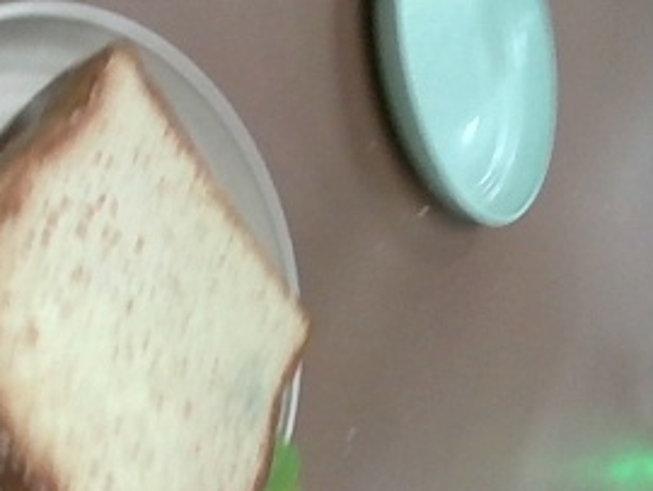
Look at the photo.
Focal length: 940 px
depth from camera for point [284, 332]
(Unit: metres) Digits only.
0.293

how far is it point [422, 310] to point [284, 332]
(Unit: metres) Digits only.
0.226

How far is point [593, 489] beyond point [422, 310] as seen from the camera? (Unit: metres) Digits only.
0.212

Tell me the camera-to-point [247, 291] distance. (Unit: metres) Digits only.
0.282

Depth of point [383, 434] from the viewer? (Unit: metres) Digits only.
0.467

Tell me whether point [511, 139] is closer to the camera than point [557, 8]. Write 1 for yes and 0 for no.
1

